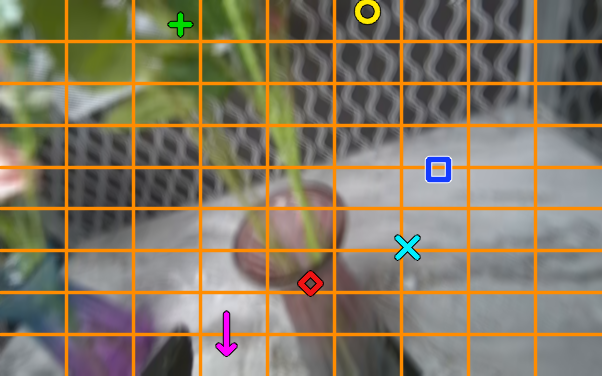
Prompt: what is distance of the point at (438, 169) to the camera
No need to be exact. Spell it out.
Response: five hundred twenty-nine millimetres

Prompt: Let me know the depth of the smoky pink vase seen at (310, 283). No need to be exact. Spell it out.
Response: two hundred seven millimetres

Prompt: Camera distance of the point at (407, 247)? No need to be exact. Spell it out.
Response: four hundred forty-three millimetres

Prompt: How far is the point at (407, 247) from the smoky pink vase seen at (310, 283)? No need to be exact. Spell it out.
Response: two hundred seventy-eight millimetres

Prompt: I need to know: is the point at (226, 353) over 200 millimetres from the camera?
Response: yes

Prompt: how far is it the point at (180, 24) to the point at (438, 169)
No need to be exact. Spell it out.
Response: four hundred seventy-six millimetres

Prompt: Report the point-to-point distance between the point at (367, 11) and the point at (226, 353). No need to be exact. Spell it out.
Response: five hundred seventy-four millimetres

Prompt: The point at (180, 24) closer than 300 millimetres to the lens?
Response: yes

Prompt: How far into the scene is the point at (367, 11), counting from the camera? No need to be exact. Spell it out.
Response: five hundred twenty-five millimetres

